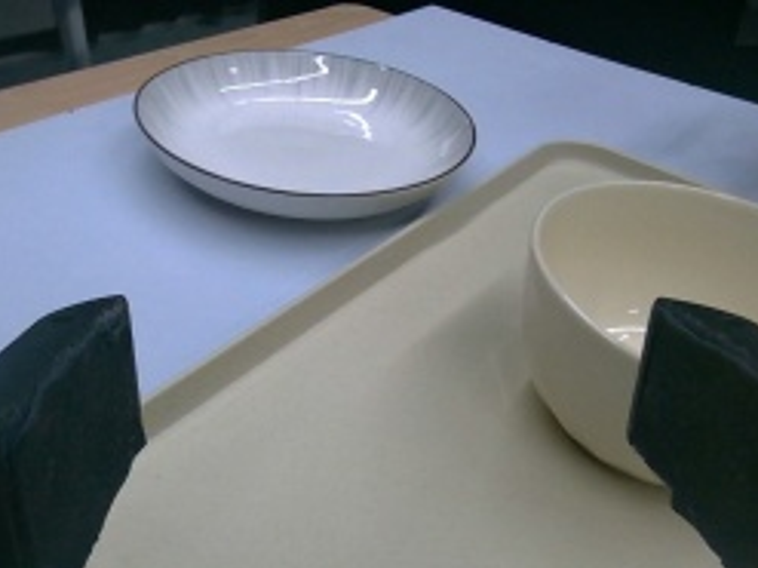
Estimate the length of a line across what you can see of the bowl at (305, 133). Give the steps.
Actual size: about 17.1 cm
Opposite edges: (137, 118), (470, 151)
Apparent size = sqrt((470 - 137)^2 + (151 - 118)^2) = 335 px
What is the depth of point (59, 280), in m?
0.281
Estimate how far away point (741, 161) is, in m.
0.436
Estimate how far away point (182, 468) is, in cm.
21.2
